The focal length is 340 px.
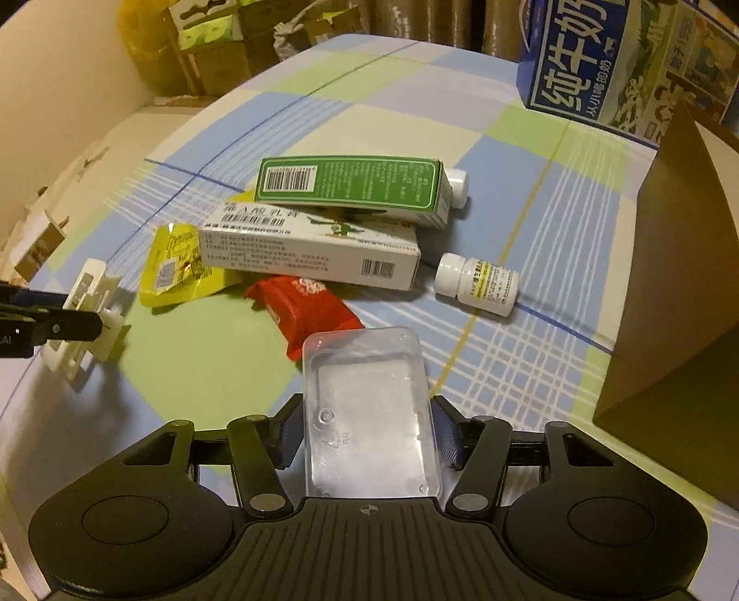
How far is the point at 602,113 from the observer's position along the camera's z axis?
28.8 centimetres

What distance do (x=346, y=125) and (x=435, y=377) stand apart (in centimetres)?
26.9

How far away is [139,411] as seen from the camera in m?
0.177

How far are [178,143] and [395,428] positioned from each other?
412 millimetres

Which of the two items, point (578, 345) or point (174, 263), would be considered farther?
point (174, 263)

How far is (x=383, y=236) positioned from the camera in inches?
7.62

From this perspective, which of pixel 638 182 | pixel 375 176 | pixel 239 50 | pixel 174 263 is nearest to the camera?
pixel 375 176

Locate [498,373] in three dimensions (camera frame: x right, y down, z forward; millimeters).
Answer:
(72, 29, 181)

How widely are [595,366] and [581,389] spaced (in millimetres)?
20

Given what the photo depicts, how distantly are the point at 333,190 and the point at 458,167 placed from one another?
138 millimetres

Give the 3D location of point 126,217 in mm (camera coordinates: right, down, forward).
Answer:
(-245, -104, 277)

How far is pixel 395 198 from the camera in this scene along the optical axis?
0.573ft

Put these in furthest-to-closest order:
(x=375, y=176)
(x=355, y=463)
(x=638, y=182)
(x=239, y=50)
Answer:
(x=239, y=50)
(x=638, y=182)
(x=375, y=176)
(x=355, y=463)

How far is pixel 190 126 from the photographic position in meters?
0.355

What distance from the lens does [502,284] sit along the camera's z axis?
0.181 meters

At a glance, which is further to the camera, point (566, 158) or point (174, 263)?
point (566, 158)

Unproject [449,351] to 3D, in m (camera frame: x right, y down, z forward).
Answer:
(0.045, 0.017, 0.189)

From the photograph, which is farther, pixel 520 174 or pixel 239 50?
pixel 239 50

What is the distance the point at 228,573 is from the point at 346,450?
0.289 feet

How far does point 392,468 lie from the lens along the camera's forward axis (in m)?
0.120

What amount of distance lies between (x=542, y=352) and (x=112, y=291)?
29.0 centimetres

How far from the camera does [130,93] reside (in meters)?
1.053

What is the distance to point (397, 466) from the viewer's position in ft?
0.395
